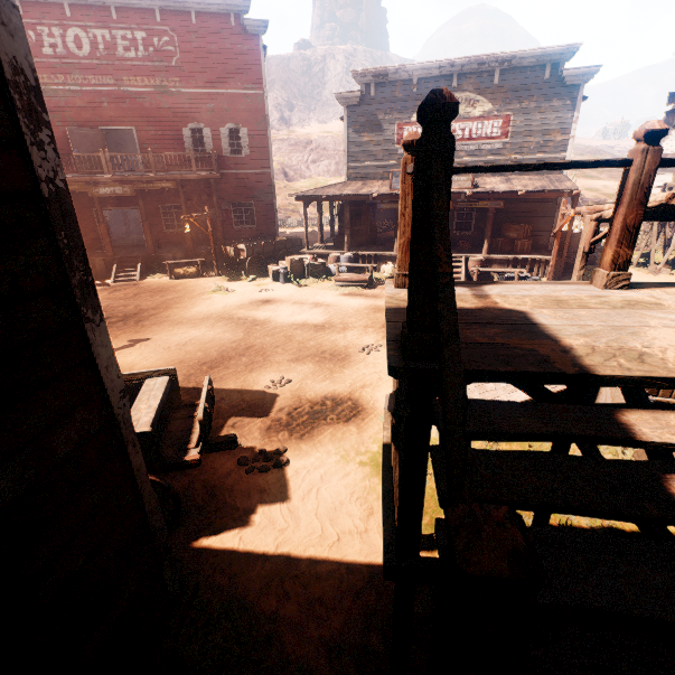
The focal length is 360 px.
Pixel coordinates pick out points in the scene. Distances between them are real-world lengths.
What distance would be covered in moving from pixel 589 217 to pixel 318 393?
6.27m

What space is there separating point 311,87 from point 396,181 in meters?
69.7

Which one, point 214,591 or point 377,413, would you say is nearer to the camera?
point 214,591

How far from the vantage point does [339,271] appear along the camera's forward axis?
16896mm

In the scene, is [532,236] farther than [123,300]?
Yes

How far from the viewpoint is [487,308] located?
255 cm

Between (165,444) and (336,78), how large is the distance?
86.1 meters

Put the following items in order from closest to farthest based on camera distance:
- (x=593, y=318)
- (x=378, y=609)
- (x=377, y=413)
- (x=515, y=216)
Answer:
1. (x=593, y=318)
2. (x=378, y=609)
3. (x=377, y=413)
4. (x=515, y=216)

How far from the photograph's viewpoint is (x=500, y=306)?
8.48 feet

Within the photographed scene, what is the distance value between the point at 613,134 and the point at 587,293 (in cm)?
10328

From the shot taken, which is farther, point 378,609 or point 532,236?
point 532,236

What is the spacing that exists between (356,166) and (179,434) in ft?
54.6

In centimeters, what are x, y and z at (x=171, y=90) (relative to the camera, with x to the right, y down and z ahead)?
(-881, -1313, 1871)

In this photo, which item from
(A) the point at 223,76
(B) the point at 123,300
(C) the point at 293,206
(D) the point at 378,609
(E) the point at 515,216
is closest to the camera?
(D) the point at 378,609

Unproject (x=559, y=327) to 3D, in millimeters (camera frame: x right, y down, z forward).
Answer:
(1347, -63, 2197)

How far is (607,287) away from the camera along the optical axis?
2.87 metres

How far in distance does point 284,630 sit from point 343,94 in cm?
1937

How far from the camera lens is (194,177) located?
58.0ft

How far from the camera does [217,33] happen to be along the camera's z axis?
18260 mm

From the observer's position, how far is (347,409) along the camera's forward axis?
730cm

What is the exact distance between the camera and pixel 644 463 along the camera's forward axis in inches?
65.9

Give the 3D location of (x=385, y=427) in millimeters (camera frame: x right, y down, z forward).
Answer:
(467, 875, 3527)

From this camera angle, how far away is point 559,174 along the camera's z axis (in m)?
15.8
